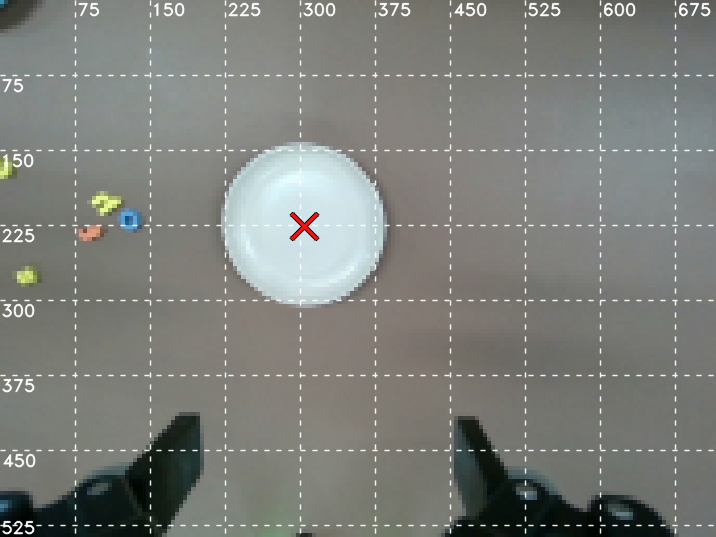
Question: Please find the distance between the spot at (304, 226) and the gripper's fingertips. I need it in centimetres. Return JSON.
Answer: {"answer_cm": 40.6}

